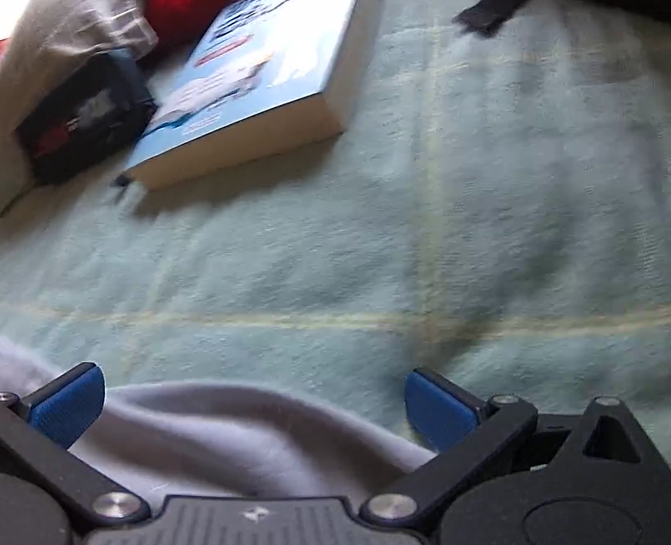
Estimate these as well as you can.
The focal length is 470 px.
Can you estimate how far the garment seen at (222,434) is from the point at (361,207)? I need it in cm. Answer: 11.2 centimetres.
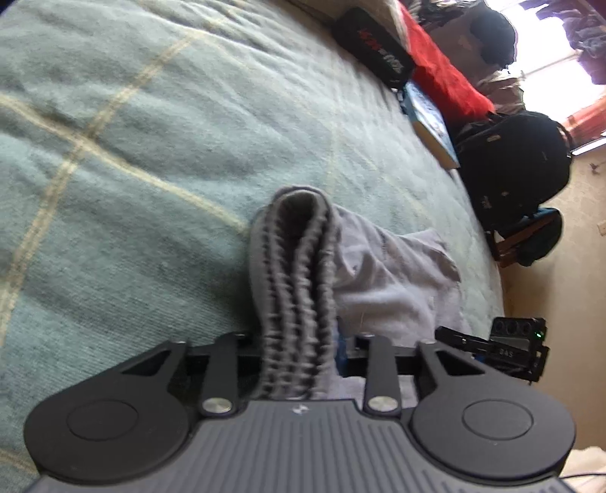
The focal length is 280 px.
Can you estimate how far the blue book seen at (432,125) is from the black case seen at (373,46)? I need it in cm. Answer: 23.3 centimetres.
